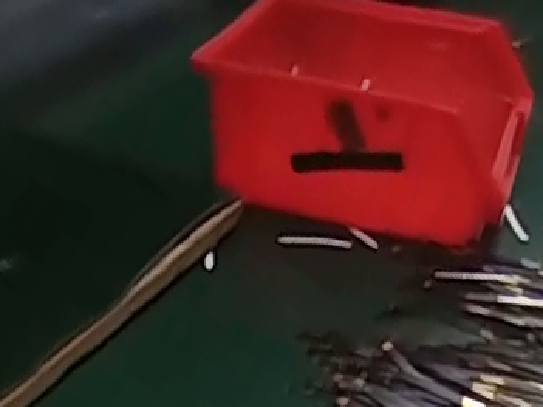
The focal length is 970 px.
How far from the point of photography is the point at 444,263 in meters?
0.415

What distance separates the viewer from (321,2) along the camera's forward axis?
1.572ft

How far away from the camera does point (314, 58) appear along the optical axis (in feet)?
1.656

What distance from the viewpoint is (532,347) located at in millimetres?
368

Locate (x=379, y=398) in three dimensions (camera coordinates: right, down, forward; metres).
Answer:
(0.038, 0.069, 0.343)

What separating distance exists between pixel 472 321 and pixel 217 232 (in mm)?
114

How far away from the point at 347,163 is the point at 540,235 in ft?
0.325

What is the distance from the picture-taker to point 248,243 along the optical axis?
0.434 m

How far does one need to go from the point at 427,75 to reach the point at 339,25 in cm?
5.1

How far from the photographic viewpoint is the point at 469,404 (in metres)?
0.340

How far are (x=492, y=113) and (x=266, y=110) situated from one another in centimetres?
12.6

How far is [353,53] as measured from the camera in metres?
0.491

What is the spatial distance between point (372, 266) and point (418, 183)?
0.042m

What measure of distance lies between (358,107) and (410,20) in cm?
8.7

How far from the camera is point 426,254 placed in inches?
16.60

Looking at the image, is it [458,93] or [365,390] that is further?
[458,93]

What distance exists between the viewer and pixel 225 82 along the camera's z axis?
41.2cm

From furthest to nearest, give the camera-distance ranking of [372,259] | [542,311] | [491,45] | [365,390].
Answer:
[491,45] > [372,259] > [542,311] > [365,390]

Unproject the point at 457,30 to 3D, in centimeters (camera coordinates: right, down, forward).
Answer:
(9.0, -8.5, 46.6)

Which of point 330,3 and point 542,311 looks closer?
point 542,311

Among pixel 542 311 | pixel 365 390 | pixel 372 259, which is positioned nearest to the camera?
pixel 365 390

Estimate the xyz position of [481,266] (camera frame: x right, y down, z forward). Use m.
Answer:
(0.091, 0.027, 0.413)

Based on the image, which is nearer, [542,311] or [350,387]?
[350,387]
